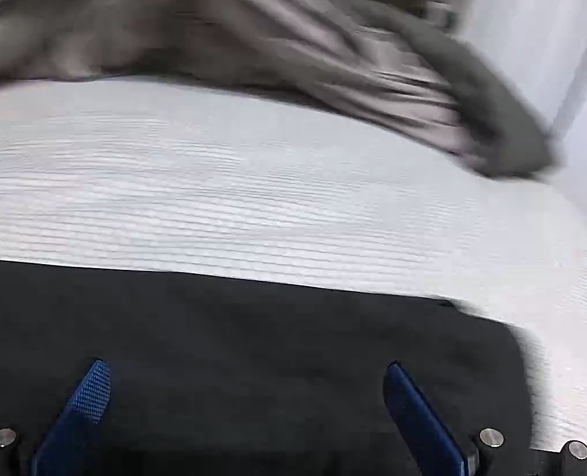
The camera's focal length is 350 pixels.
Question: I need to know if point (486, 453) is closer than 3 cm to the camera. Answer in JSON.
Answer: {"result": false}

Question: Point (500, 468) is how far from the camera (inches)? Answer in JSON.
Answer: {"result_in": 2.3}

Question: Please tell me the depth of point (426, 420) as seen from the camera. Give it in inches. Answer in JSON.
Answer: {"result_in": 3.4}

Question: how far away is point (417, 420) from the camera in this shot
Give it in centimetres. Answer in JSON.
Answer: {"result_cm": 9.0}

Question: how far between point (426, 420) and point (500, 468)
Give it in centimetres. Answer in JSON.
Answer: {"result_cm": 3.0}

